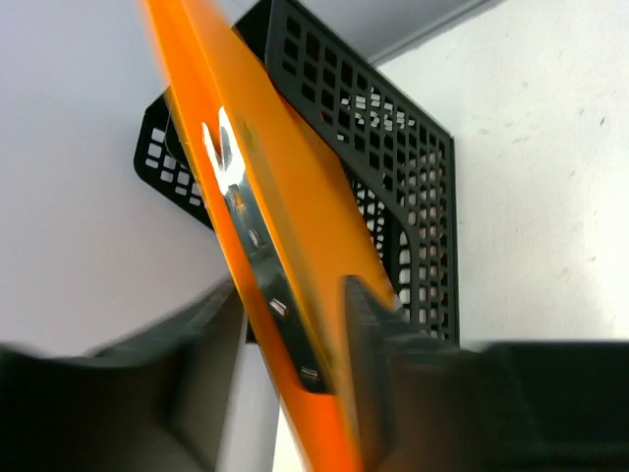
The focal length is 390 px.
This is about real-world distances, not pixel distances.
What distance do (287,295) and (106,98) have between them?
423 millimetres

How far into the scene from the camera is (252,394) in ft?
1.738

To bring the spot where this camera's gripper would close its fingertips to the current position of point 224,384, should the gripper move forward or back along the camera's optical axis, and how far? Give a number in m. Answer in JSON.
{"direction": "back", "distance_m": 0.034}

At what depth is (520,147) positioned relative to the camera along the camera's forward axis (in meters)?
0.395

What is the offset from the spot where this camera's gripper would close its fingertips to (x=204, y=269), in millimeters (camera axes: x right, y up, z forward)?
(-127, -22, 349)

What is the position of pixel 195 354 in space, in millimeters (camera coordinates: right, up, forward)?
(-25, -26, 87)

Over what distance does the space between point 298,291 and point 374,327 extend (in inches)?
1.32

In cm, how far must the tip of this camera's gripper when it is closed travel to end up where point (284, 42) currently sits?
20.8

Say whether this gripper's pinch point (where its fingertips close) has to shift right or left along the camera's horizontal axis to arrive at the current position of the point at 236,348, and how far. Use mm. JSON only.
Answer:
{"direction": "left", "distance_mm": 19}

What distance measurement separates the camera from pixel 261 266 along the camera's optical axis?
0.406 ft

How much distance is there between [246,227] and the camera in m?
0.125

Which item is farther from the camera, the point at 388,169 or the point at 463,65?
the point at 463,65

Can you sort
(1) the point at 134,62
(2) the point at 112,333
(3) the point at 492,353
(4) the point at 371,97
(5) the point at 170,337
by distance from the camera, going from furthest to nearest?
(1) the point at 134,62 > (2) the point at 112,333 > (4) the point at 371,97 > (5) the point at 170,337 > (3) the point at 492,353

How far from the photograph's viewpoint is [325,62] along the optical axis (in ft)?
1.008

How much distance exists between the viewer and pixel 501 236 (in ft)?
1.270

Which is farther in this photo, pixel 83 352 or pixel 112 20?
pixel 112 20

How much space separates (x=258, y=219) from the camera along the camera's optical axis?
12.3 centimetres

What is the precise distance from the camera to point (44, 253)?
0.376m

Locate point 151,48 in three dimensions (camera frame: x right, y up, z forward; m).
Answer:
(-0.195, 0.240, 0.481)

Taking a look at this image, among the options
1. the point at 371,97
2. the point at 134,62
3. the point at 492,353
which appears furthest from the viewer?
the point at 134,62

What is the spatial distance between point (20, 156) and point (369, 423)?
42.6 centimetres

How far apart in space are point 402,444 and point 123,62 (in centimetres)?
51.5

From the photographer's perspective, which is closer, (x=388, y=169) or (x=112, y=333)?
(x=388, y=169)

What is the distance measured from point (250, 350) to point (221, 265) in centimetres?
12.6

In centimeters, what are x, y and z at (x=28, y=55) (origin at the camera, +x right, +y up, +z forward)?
(-28.1, 18.6, 38.6)

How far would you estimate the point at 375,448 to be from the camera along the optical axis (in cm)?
7.8

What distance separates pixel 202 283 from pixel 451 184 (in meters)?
0.325
